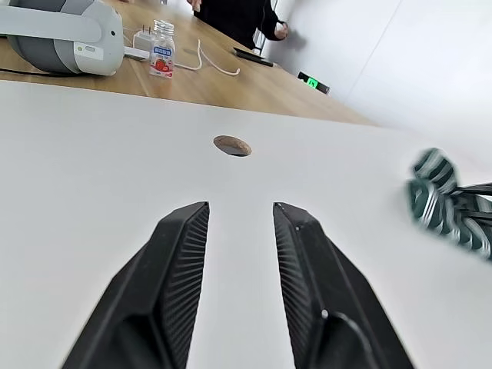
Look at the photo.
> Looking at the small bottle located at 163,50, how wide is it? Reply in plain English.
roughly 33 mm
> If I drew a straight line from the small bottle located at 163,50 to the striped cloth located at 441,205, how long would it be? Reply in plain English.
Roughly 456 mm in a straight line.
